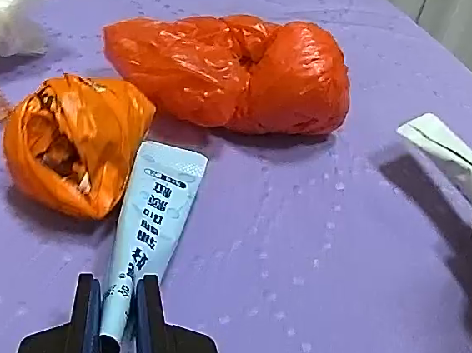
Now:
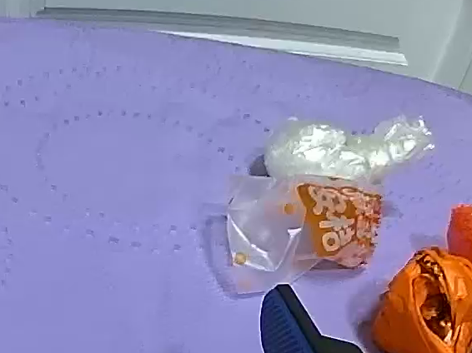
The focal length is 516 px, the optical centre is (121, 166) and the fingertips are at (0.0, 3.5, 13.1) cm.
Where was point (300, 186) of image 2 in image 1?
out of view
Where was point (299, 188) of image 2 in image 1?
out of view
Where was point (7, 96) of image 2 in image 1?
out of view
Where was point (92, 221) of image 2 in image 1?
out of view
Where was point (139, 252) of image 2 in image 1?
out of view
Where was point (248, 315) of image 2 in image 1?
out of view
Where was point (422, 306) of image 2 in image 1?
[47, 150]
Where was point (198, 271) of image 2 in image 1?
out of view
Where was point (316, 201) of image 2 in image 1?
out of view
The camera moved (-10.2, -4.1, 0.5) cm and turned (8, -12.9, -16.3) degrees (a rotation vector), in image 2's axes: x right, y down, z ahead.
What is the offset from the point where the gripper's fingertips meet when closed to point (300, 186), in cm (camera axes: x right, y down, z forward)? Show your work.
Same point in image 1: out of view, so can't triangulate
Estimated depth ≈ 19.2 cm
Right of the camera ≈ 7.0 cm
Down from the camera ≈ 0.8 cm
Offset = (right, down, depth) − fingertips = (7.0, 0.8, 19.2) − (0.0, 3.5, 13.1) = (7.0, -2.7, 6.1) cm
Between the fingers? no
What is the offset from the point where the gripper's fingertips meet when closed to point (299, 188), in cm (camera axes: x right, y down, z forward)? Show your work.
Same point in image 1: out of view, so can't triangulate
Estimated depth ≈ 19.2 cm
Right of the camera ≈ 6.9 cm
Down from the camera ≈ 0.9 cm
Offset = (right, down, depth) − fingertips = (6.9, 0.9, 19.2) − (0.0, 3.5, 13.1) = (6.9, -2.6, 6.1) cm
Between the fingers? no
